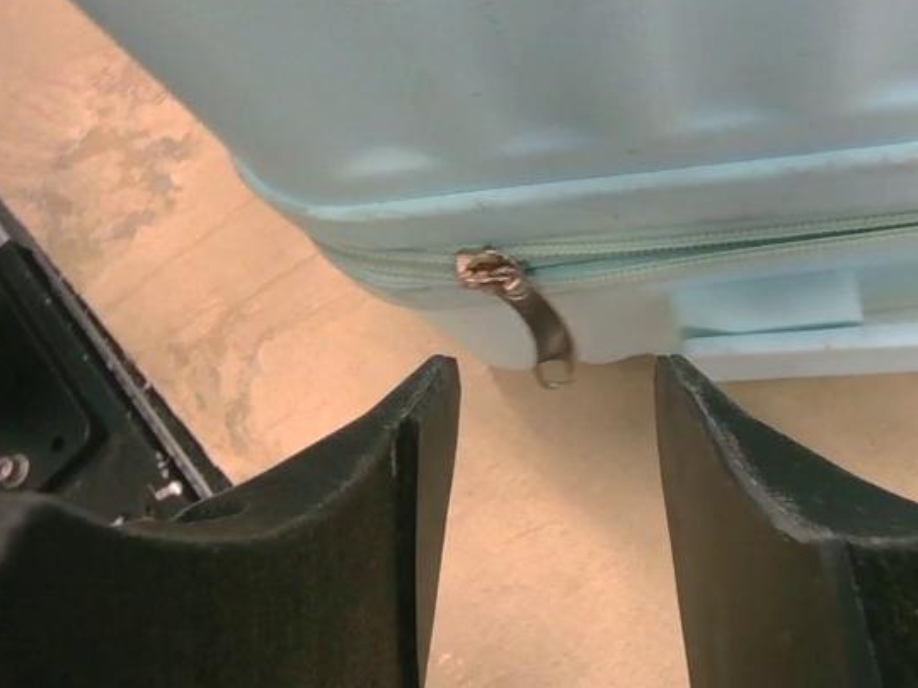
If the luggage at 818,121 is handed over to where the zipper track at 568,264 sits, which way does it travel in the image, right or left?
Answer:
left
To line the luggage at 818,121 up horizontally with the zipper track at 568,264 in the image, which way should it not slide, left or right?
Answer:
right
